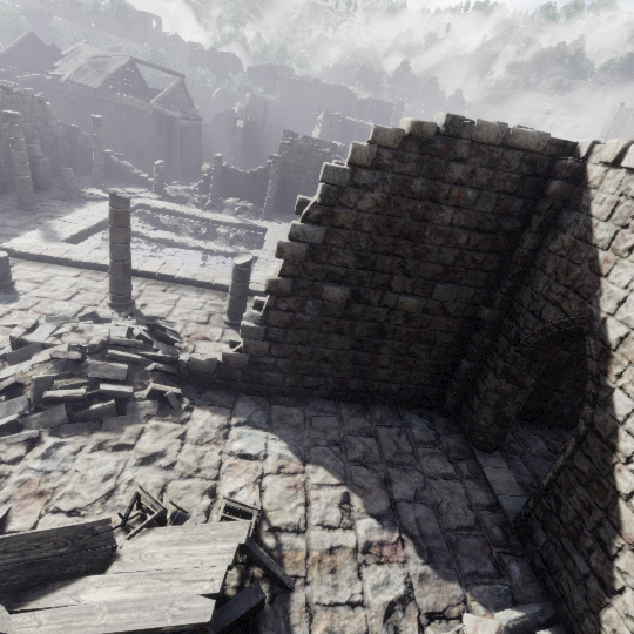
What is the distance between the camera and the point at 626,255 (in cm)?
562

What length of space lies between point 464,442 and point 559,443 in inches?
117

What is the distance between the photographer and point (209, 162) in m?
47.2

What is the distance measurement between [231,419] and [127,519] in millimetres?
2793

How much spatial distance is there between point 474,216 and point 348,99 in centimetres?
6159

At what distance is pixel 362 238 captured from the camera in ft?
25.4

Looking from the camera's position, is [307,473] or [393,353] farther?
[393,353]

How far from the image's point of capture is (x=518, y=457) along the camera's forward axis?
359 inches

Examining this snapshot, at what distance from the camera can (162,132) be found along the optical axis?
32.0 meters

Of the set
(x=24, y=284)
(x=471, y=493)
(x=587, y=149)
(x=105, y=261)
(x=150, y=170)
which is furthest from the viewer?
(x=150, y=170)

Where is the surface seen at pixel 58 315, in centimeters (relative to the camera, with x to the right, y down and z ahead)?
(-708, -8, 1051)

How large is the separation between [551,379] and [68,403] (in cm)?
1132

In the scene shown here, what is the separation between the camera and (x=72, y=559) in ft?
17.7

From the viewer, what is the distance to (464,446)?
9.05m

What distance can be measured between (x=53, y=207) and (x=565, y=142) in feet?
67.3

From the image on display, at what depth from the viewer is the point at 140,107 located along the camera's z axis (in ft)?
98.2

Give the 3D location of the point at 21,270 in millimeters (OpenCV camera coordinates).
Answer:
(-9551, -1534, 12392)

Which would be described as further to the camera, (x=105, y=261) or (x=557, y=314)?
(x=105, y=261)

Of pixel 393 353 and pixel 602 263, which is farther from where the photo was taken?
pixel 393 353

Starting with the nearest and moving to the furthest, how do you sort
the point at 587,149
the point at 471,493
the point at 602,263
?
the point at 602,263 < the point at 587,149 < the point at 471,493

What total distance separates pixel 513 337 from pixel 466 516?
370 centimetres

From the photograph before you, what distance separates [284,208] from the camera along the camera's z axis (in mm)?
26628

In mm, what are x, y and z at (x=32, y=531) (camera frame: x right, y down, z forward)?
(-3804, 2852, 5300)
